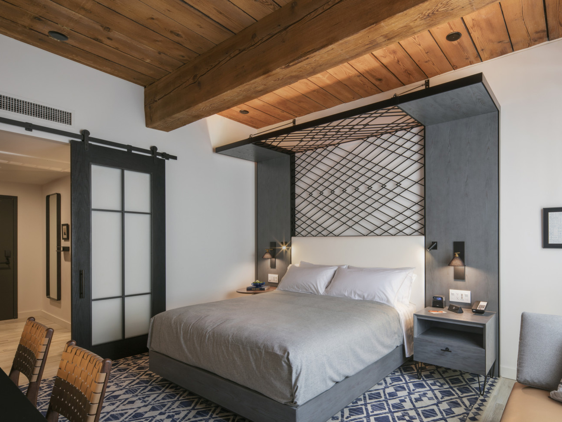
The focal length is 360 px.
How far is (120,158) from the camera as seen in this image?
12.0 ft

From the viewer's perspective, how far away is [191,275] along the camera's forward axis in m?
4.36

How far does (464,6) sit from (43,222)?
6.55 metres

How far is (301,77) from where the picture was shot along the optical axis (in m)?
2.68

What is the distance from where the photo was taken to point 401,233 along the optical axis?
12.9 ft

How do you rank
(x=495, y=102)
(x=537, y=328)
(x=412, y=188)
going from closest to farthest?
(x=537, y=328)
(x=495, y=102)
(x=412, y=188)

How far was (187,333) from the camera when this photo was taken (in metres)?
2.77

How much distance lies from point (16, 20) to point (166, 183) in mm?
1976

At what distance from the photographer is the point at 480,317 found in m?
3.07

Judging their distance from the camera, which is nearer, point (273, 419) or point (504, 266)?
point (273, 419)

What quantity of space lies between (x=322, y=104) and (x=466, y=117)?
1636mm

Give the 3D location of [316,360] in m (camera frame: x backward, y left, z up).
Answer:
(-2.22, -0.22, -0.93)

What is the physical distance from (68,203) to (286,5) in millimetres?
4334

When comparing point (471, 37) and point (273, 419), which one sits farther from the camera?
point (471, 37)

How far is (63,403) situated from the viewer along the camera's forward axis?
4.25ft

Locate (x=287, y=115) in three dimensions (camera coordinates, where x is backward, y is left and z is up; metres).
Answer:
(-4.83, -0.09, 1.29)

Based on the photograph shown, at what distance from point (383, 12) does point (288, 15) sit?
0.75m

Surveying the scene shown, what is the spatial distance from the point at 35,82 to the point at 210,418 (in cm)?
315

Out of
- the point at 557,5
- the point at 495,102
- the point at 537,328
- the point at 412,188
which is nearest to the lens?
the point at 537,328

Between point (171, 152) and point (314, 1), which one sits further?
point (171, 152)

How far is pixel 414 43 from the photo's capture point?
120 inches

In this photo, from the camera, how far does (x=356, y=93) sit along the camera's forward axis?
4.11 m

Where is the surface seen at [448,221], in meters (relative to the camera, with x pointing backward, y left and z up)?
(-3.57, -1.63, -0.11)
